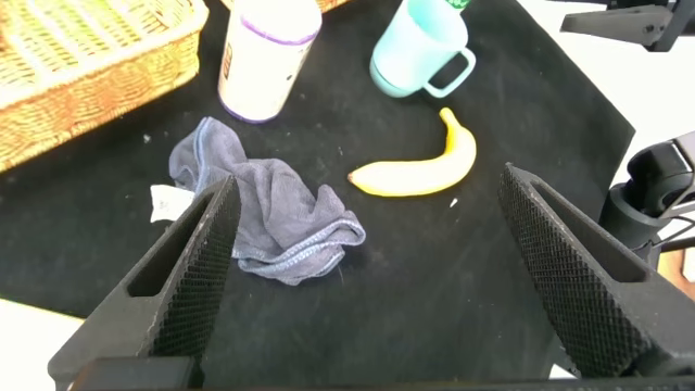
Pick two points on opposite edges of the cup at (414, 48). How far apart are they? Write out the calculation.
Actual size ≈ 9.7 cm
Opposite edges: (375, 48), (466, 48)
Size in pixels = 466 - 375 = 91 px
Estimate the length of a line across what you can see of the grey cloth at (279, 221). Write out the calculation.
Actual size ≈ 15.2 cm
Opposite edges: (196, 129), (326, 272)
Size in pixels = sqrt((326 - 196)^2 + (272 - 129)^2) = 193 px
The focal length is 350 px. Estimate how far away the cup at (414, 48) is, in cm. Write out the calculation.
Distance from the camera = focal length * actual size / size in pixels = 350 * 9.7 / 91 = 37.3 cm
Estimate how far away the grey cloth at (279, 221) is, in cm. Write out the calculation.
Distance from the camera = focal length * actual size / size in pixels = 350 * 15.2 / 193 = 27.6 cm
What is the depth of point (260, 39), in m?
0.250
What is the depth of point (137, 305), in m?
0.072
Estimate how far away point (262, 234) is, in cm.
26.3
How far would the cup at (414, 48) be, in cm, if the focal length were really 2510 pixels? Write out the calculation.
Distance from the camera = focal length * actual size / size in pixels = 2510 * 9.7 / 91 = 267.5 cm
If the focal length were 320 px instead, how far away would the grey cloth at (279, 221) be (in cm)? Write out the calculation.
Distance from the camera = focal length * actual size / size in pixels = 320 * 15.2 / 193 = 25.2 cm
